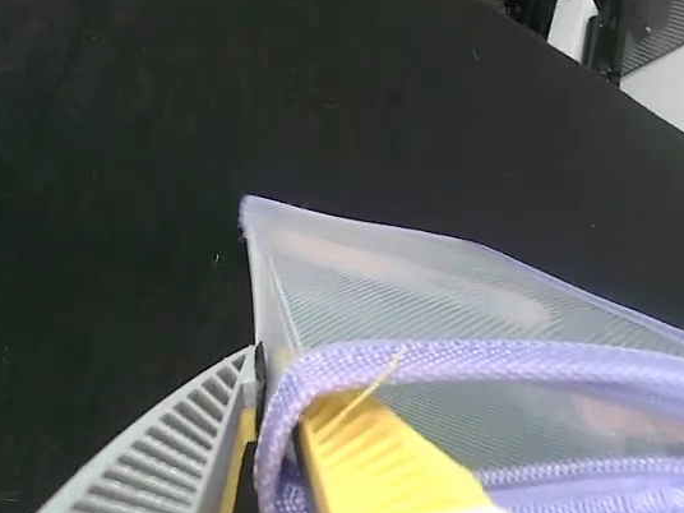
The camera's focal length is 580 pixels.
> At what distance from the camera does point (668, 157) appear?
It's 39.9 cm away.
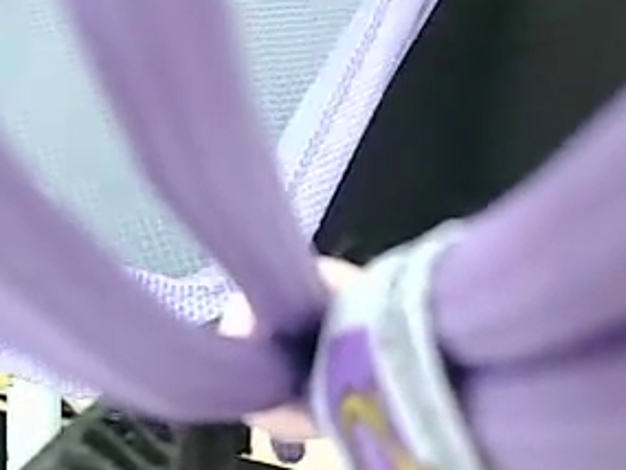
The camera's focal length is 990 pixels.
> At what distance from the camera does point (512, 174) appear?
It's 27.1 cm away.
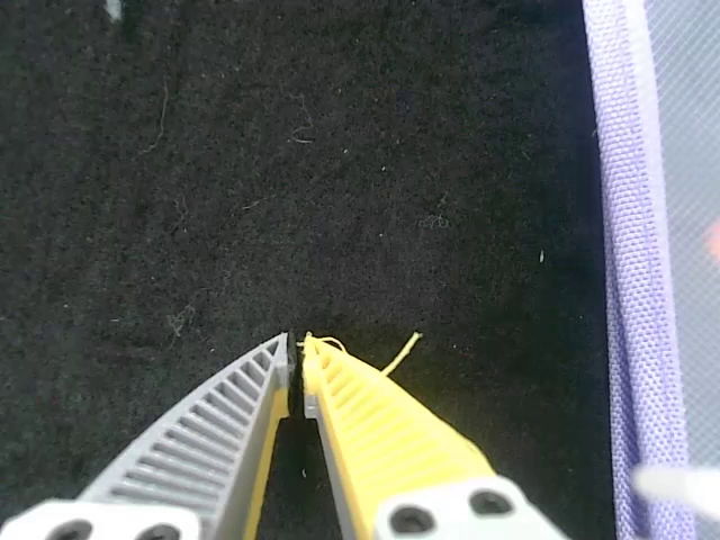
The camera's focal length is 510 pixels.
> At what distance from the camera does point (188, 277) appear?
It's 13.8 cm away.
